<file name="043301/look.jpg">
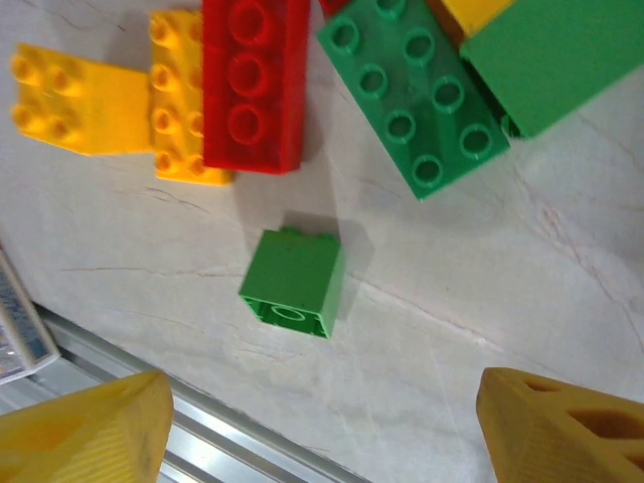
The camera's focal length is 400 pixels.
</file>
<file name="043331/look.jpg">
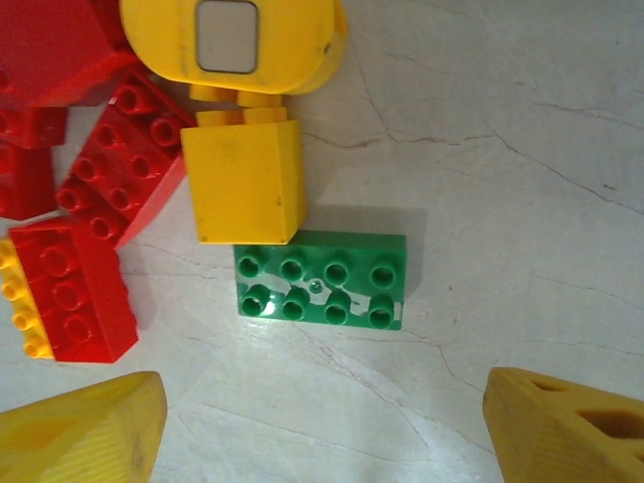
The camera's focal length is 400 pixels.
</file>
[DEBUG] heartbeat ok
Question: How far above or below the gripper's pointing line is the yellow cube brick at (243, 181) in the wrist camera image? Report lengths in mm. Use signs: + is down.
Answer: -35

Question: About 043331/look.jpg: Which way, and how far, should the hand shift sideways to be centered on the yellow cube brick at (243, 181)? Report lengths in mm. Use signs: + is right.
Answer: -25

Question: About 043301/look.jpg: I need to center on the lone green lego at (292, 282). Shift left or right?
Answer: left

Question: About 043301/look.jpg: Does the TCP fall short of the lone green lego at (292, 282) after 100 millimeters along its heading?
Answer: nope

